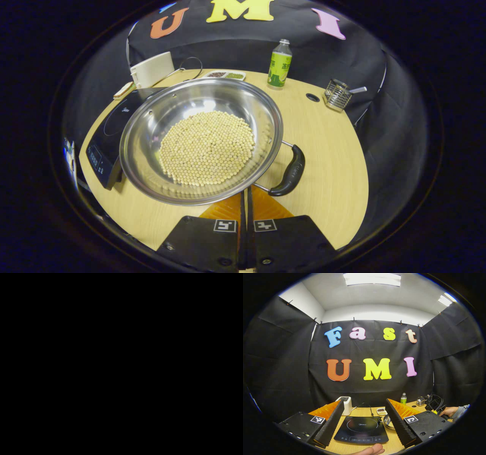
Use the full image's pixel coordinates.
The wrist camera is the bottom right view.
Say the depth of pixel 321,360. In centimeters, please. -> 91.4 centimeters
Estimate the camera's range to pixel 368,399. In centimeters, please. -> 85.2 centimeters
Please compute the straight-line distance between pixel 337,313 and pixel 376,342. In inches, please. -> 61.7 inches
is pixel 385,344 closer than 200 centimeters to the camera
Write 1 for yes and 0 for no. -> 1
